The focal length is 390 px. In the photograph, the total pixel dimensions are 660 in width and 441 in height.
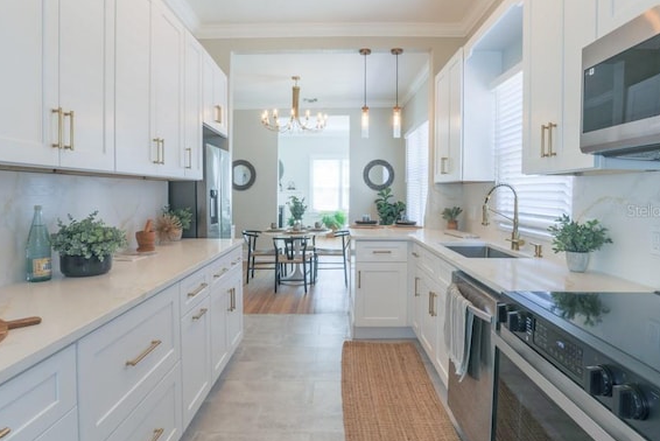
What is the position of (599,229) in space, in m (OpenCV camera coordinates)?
(1.24, 0.04, 1.82)

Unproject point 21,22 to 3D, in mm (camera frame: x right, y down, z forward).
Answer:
(-1001, -641, 1227)

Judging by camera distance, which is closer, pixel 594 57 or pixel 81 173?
pixel 594 57

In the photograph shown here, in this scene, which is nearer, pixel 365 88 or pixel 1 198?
pixel 1 198

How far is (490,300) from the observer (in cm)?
161

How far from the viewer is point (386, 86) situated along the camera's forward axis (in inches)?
241

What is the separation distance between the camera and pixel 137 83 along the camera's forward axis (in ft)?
6.60

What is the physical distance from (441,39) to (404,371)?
3.05 metres

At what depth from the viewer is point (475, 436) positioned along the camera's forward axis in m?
1.78

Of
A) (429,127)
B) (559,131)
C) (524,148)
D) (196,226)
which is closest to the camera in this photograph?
(559,131)

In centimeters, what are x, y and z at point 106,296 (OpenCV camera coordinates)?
(-80, 27, 139)

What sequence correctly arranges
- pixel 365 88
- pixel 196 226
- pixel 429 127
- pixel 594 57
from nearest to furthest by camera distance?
pixel 594 57, pixel 196 226, pixel 429 127, pixel 365 88

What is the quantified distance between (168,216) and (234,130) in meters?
4.56

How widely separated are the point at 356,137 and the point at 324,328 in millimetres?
4255

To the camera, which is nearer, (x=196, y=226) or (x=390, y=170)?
(x=196, y=226)

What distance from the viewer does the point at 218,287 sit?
2.44m

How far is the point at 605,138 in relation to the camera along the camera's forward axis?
1.25 meters

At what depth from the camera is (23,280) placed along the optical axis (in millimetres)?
1629

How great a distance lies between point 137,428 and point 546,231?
2.35 meters

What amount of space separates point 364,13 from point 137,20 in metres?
2.13

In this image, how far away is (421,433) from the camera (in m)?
2.14

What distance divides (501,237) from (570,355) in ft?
6.91

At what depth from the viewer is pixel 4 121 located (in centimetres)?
116
